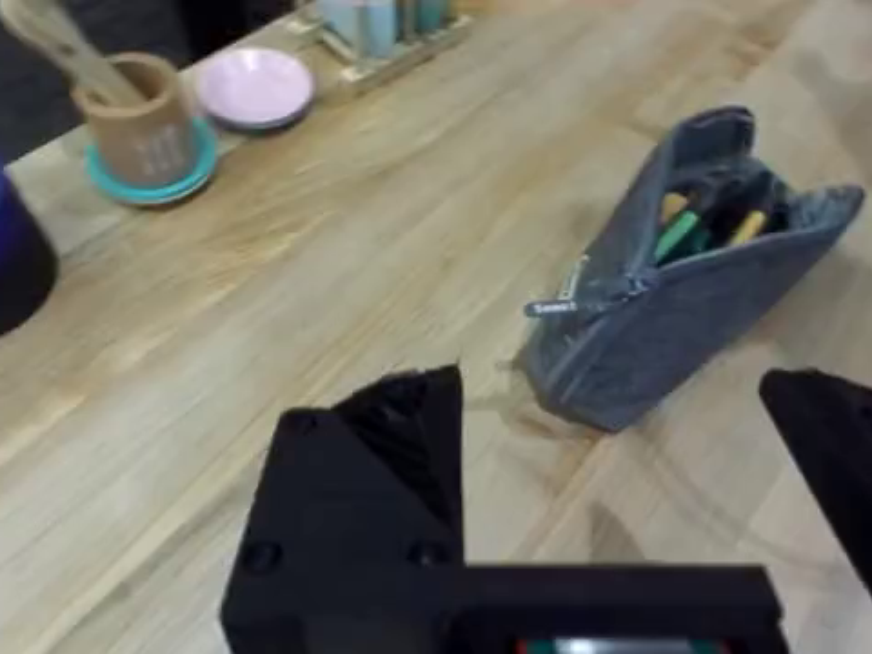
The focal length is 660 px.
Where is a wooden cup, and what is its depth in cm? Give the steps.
Location: (144, 133)
Endpoints: (94, 142), (183, 100)
Size in pixels = sqrt((183 - 94)^2 + (142 - 100)^2) = 98 px
True size ≈ 5.8 cm
Depth = focal length * true size / size in pixels = 660 * 5.8 / 98 = 39.1 cm
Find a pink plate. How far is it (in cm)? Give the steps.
Location: (257, 88)
Endpoints: (197, 87), (313, 87)
Size in pixels = 313 - 197 = 116 px
True size ≈ 8.0 cm
Depth = focal length * true size / size in pixels = 660 * 8.0 / 116 = 45.5 cm
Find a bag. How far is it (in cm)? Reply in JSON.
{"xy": [653, 317], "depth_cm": 34.5}
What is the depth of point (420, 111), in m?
0.503
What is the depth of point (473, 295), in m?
0.423
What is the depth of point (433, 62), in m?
0.533
